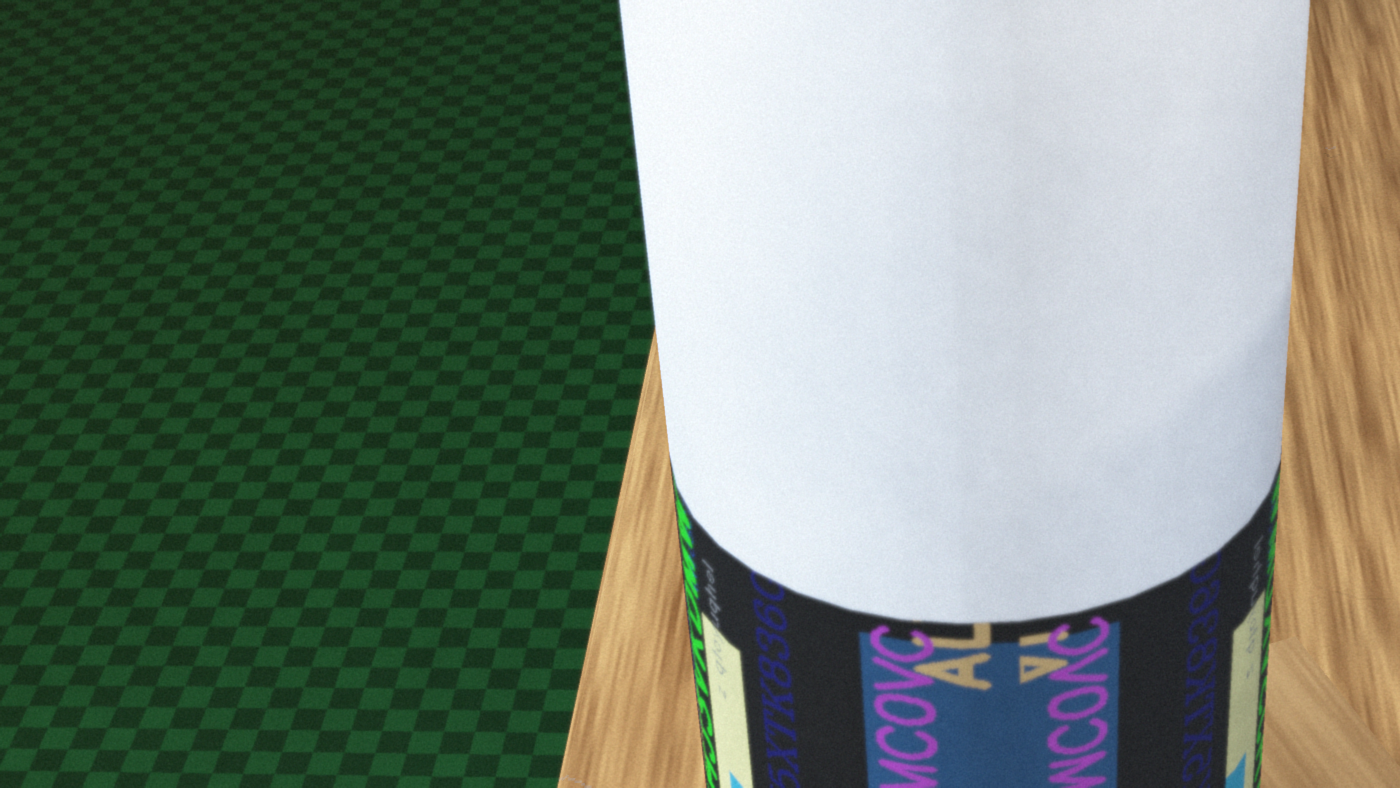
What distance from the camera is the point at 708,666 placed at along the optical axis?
14.40 inches

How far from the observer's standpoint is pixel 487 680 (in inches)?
67.58

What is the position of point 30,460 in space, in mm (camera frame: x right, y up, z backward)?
(-532, -53, -1978)

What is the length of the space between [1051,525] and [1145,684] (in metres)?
0.035

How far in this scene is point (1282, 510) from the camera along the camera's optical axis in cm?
58.7

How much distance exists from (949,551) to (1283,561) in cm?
27.2

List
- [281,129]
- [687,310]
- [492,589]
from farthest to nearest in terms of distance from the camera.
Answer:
[281,129]
[492,589]
[687,310]

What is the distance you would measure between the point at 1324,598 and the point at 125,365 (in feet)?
5.394

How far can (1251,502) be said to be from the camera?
337 mm

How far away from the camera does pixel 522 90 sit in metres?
2.425

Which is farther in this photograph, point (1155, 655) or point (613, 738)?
point (613, 738)

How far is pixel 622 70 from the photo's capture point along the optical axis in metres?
2.442

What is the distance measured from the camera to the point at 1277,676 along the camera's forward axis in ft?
1.584

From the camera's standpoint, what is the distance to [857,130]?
287 mm

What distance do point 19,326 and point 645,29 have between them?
1.929 meters

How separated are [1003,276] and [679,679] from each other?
0.274 meters

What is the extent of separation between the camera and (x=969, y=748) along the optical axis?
13.34 inches

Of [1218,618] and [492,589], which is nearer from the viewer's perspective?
[1218,618]

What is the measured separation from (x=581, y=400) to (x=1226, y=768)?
163.2cm

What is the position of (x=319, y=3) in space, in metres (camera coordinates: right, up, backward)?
(-0.401, 0.411, -2.623)

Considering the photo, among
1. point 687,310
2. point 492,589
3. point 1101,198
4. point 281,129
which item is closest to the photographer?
point 1101,198

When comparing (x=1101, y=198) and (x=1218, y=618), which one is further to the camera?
(x=1218, y=618)

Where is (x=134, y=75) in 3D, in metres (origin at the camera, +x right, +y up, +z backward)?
(-0.572, 0.322, -2.521)
